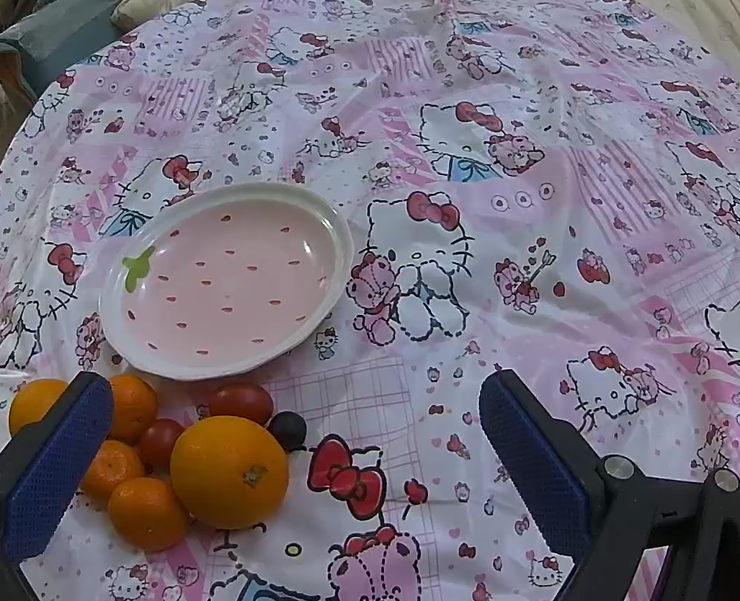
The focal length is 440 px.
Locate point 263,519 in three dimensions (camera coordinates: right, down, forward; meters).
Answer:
(-0.051, 0.118, 0.211)

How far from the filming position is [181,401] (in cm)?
26.9

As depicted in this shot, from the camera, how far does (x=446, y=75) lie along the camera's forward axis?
0.481 metres

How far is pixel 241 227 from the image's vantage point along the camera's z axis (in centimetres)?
37.1

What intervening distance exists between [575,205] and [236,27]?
0.593 metres

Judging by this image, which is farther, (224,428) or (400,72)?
(400,72)

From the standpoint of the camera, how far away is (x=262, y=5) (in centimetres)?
64.3

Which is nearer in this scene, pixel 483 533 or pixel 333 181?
pixel 483 533

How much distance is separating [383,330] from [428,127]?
253mm

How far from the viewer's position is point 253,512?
19.7cm

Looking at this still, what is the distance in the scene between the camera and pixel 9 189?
394mm

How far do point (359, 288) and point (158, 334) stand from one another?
15.2 cm

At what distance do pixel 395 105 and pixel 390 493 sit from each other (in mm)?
406

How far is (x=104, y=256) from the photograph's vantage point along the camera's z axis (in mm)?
342

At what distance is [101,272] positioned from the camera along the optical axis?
33.2 cm

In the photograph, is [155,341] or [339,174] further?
[339,174]

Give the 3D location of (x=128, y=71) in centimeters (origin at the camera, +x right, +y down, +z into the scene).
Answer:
(-34.0, -32.7, 50.8)

